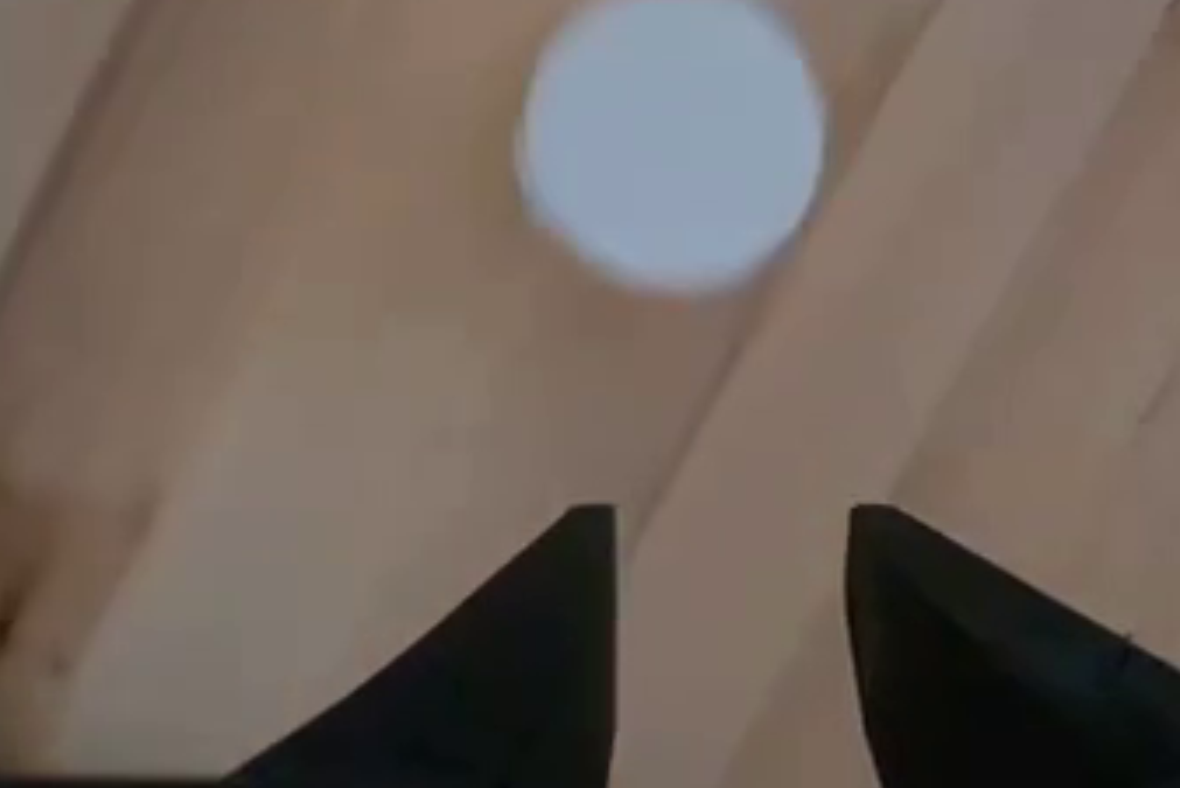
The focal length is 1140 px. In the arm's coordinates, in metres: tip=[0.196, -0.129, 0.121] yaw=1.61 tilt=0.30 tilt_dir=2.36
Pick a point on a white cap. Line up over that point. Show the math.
White cap: pixel (677, 131)
Going straight down, the gripper lands at: (548, 364)
Gap right in the picture ≈ 0.011 m
Gap up in the picture ≈ 0.046 m
Picture right, in the arm's axes = (cos(yaw), sin(yaw)) = (cos(1.61), sin(1.61)) = (-0.039, 0.999)
Picture up, in the arm's axes = (-sin(yaw), cos(yaw)) = (-0.999, -0.039)
Move = gap right * picture right + gap up * picture up = 0.011 * (-0.039, 0.999) + 0.046 * (-0.999, -0.039) = (-0.046, 0.009) m
Goal = tip + move = (0.196, -0.129) + (-0.046, 0.009) = (0.150, -0.120) m
Length of the move = sqrt((-0.046)^2 + 0.009^2) = 0.047 m
Already lined up (within 0.02 m)? 0.047 >= 0.02, so no
